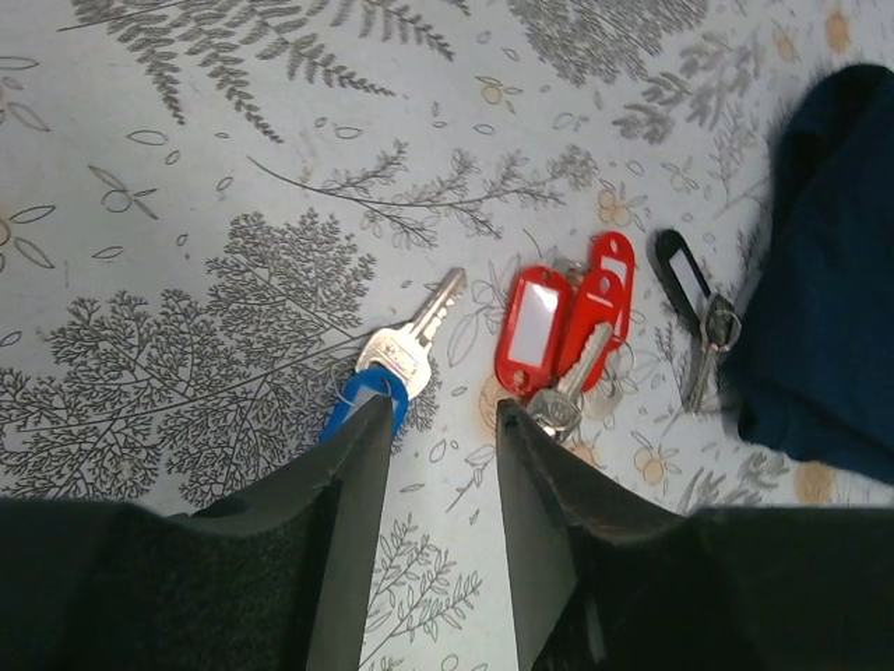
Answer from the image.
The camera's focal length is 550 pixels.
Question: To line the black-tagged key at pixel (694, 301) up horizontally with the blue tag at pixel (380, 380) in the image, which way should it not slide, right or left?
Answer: right

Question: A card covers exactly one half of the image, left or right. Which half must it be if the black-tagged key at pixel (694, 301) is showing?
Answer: left

